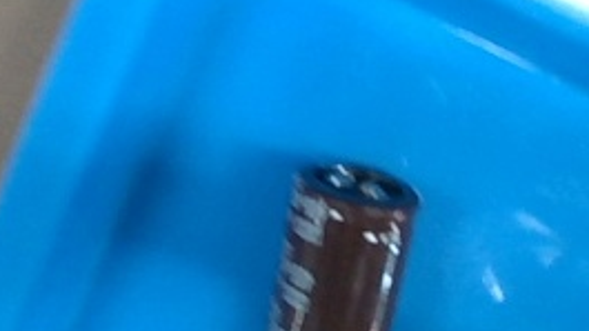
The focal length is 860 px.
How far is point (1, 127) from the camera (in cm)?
21.5
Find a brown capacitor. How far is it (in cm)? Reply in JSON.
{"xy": [338, 301], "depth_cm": 19.3}
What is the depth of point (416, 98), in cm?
21.3
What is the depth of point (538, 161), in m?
0.22
